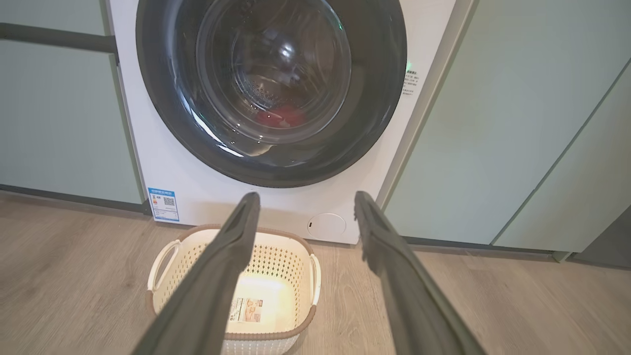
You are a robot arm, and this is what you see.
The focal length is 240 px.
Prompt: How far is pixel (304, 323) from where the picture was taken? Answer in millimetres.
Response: 399 mm

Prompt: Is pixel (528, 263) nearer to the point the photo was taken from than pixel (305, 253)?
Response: no

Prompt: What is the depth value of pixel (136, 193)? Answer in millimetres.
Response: 631 mm

